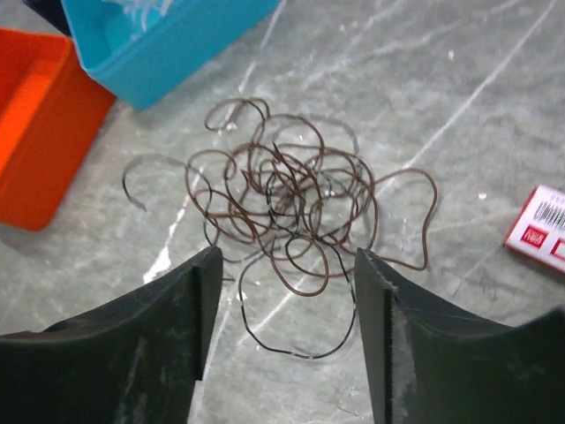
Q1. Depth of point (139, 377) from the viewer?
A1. approximately 0.076 meters

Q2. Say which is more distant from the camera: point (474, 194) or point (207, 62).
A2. point (207, 62)

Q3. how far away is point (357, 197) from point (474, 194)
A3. approximately 0.073 meters

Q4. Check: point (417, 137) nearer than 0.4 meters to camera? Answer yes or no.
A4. yes

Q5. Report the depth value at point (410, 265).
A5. approximately 0.231 meters

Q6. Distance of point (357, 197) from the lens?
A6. approximately 0.259 meters

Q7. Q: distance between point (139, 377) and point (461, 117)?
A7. approximately 0.244 meters

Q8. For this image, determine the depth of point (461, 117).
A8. approximately 0.246 meters

